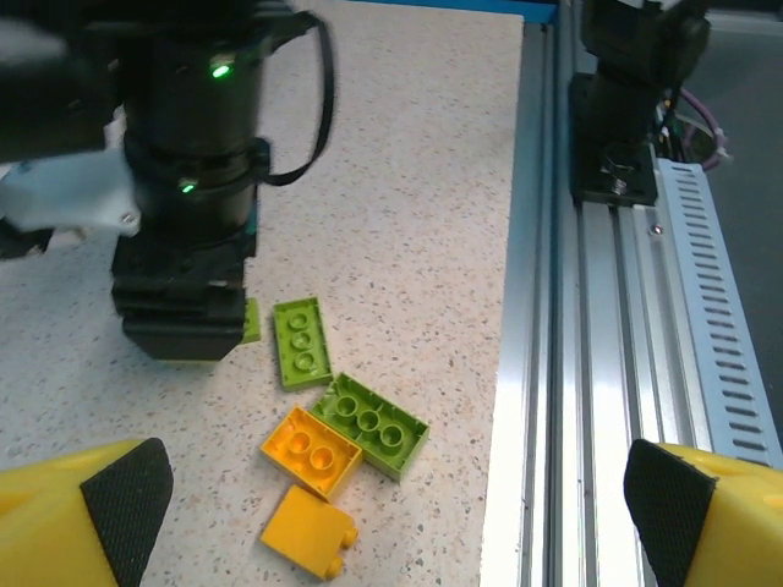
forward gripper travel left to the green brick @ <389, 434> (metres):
0.14
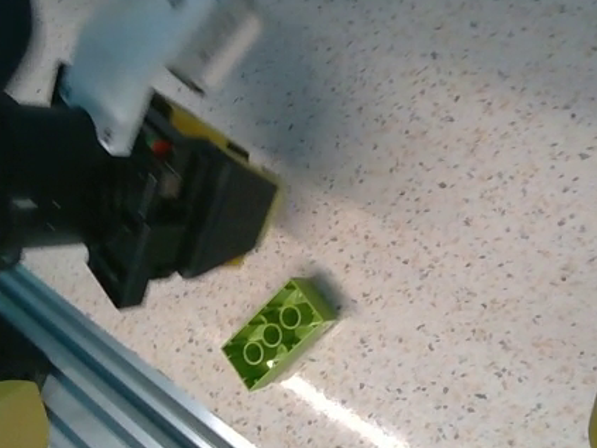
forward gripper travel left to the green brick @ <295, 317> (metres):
0.19
